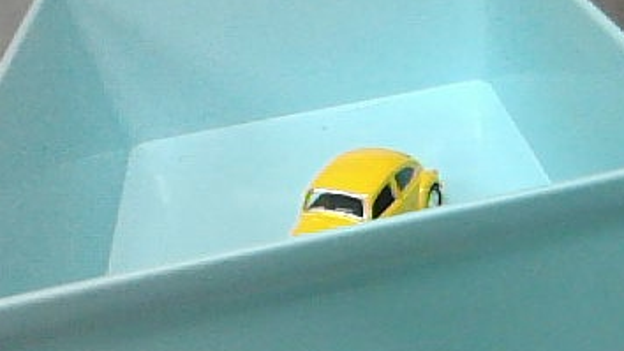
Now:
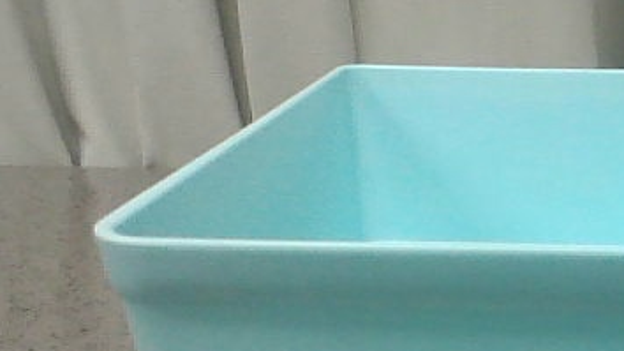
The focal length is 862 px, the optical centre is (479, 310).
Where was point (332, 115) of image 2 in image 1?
[53, 46]
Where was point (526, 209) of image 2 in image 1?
[280, 82]
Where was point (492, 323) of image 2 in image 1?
[225, 311]
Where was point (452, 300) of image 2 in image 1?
[186, 304]
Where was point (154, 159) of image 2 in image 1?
out of view
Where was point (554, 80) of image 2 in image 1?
out of view
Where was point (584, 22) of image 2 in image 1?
out of view
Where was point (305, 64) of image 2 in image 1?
out of view
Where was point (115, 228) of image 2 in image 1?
out of view
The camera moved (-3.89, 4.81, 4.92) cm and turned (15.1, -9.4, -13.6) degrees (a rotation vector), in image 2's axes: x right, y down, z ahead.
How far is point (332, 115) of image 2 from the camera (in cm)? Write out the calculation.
In image 1: (53, 46)
Lens distortion: small
Without the rotation = (53, 46) rotated by (-15.1, 9.4, 13.6) degrees = (273, 222)
Disparity in y = 222 - 115 = 107 px
Pixels from centre = 222 - 310 = -88 px
Depth = (focal length · move down - pixels from centre · move ahead) / disparity = (862 · 4.81 - (-88) · 4.92) / 107 = (4146.22 - (-432.96)) / 107 = 4579.18 / 107 = 42.8 cm
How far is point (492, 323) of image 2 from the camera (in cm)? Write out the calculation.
In image 1: (225, 311)
Lens distortion: small
Without the rotation = (225, 311) rotated by (-15.1, 9.4, 13.6) degrees = (348, 494)
Disparity in y = 494 - 323 = 171 px
Pixels from centre = 494 - 310 = 184 px
Depth = (focal length · move down - pixels from centre · move ahead) / disparity = (862 · 4.81 - 184 · 4.92) / 171 = (4146.22 - 905.28) / 171 = 3240.94 / 171 = 19.0 cm
